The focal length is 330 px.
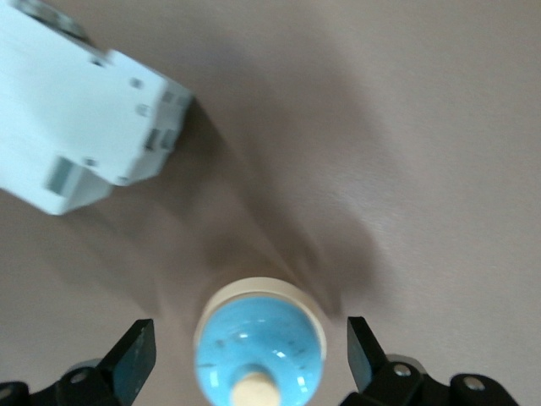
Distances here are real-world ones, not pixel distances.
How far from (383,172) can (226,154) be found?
72 mm

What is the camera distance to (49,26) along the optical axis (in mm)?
114

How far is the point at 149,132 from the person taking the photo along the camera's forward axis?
0.116 metres

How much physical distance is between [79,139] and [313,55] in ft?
0.319

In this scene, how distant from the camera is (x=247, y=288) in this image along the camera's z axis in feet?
0.501

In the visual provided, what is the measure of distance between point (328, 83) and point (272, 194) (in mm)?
55

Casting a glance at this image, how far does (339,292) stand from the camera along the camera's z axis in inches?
6.35

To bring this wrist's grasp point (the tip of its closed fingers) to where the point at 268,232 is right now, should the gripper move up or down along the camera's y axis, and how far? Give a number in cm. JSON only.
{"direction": "up", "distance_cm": 4.6}

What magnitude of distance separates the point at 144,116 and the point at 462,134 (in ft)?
0.432

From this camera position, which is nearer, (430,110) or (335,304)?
(430,110)

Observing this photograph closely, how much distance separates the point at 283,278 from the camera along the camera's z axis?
0.161m

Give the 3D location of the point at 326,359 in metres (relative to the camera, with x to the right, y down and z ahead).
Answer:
(0.028, 0.081, 0.170)

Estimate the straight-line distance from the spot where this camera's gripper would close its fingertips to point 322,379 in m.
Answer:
0.051

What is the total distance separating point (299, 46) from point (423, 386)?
5.23 inches

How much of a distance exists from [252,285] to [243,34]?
11.1 centimetres

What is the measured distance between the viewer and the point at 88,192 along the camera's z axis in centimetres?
13.4

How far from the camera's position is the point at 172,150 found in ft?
0.489

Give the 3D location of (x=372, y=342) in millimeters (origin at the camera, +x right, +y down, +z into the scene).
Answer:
(38, 52, 123)

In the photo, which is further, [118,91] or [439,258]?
[439,258]

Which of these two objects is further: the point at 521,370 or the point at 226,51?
the point at 521,370

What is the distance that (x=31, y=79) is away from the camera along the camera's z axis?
11.1 centimetres

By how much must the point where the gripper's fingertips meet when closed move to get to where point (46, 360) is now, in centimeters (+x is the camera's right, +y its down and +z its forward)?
(-11.1, 2.5, 1.2)

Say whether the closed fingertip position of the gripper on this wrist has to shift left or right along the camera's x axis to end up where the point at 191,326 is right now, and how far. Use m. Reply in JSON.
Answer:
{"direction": "left", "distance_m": 0.031}

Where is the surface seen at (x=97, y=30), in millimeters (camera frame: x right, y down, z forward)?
(-75, -74, 139)

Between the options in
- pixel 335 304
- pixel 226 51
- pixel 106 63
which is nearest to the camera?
pixel 106 63

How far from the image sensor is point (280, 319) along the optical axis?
0.136 m

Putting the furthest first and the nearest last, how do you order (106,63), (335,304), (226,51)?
(335,304) → (226,51) → (106,63)
